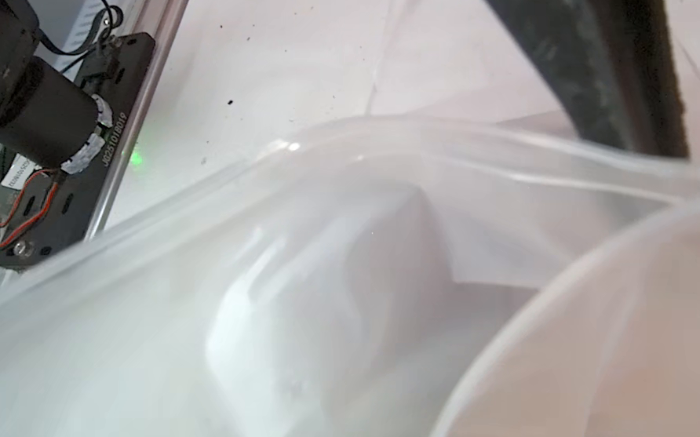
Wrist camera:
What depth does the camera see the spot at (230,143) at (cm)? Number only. 39.3
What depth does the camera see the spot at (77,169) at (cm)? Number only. 43.5
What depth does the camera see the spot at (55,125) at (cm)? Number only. 41.2
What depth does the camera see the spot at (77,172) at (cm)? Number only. 43.7
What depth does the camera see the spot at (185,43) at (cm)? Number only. 46.9
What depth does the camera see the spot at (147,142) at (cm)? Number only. 43.4
